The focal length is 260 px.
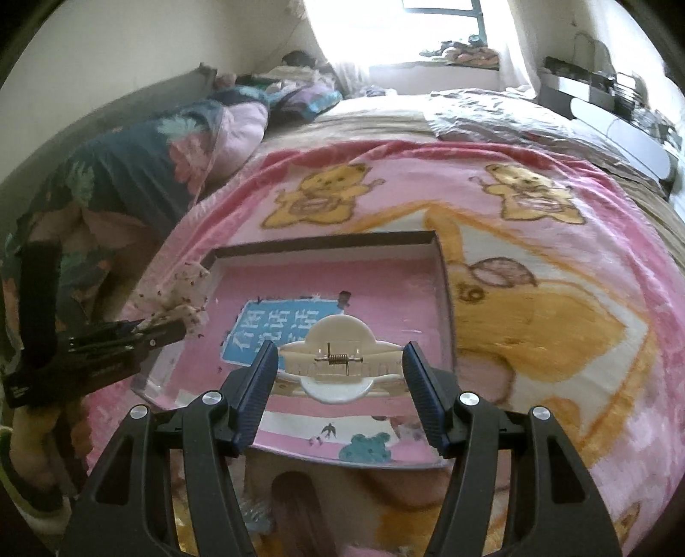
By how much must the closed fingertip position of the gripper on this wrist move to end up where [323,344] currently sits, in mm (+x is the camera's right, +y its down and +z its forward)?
(-10, -4, 4)

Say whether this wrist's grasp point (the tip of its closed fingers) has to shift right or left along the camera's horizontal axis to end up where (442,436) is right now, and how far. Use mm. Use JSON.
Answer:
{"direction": "right", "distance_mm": 28}

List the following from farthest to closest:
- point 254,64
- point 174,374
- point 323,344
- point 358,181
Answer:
point 254,64
point 358,181
point 174,374
point 323,344

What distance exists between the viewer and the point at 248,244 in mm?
331

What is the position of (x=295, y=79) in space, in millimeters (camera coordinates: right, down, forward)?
(-356, -1605, 1623)

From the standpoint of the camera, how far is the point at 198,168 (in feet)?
1.51

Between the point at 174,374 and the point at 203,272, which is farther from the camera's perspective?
the point at 174,374

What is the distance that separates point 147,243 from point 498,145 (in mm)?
840

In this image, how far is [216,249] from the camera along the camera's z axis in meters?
0.34

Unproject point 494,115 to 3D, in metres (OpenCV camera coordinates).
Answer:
(0.578, -0.619, 0.708)

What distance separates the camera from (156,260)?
1.343ft

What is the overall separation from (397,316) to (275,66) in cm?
274.0

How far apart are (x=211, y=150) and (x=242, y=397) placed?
58.2 centimetres

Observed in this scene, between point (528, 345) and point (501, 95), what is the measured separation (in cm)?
165.5

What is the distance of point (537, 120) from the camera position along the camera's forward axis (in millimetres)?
662

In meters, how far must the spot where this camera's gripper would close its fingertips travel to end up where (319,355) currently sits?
0.01

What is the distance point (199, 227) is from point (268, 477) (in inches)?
18.34

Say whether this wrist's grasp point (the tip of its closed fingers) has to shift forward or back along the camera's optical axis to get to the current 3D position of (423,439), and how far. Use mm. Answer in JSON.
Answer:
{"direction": "forward", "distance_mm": 31}

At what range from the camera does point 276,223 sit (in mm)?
419

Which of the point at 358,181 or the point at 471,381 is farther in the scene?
the point at 358,181

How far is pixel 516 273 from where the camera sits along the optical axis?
0.25 metres

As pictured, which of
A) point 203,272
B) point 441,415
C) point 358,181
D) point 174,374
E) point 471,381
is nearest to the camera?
point 441,415

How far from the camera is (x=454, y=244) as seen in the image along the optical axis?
30.0cm

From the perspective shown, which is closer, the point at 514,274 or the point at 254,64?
the point at 514,274

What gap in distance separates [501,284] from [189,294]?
1.018ft

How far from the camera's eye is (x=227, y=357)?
249 millimetres

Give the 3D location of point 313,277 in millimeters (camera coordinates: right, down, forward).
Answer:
(-31, -5, 307)
